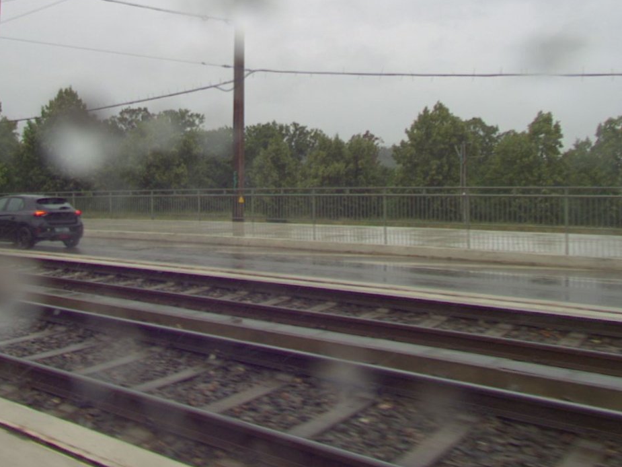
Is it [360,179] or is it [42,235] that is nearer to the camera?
[42,235]

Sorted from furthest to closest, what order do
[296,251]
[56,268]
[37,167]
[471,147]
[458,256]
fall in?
[471,147] → [37,167] → [296,251] → [458,256] → [56,268]

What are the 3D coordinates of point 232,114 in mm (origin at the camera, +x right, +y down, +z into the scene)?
(-2988, -4413, 25261)

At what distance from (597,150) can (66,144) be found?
5262 cm

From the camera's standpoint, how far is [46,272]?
11.5 meters

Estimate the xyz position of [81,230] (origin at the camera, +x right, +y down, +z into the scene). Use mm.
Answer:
(-5692, -26, 16077)

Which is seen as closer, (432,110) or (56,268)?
(56,268)

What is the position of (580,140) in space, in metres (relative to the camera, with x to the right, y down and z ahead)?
(27.18, -9.48, 74.36)

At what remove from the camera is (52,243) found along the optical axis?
1590cm

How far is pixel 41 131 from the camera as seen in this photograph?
199 ft

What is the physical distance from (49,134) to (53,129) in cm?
68

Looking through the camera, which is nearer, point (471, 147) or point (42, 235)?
point (42, 235)

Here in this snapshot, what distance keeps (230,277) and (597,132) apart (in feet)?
232

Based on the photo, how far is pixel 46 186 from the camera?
59.6 m

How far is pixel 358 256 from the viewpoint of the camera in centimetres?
1730

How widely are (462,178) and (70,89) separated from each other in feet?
122

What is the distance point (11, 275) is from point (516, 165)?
6526 cm

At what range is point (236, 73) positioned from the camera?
2520cm

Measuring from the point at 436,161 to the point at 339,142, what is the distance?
30.9 feet

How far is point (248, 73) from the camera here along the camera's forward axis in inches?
993

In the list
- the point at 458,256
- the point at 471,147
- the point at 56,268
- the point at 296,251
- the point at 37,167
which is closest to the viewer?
the point at 56,268

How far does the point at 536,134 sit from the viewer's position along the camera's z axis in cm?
7005

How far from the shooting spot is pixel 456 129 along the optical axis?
66.9 meters
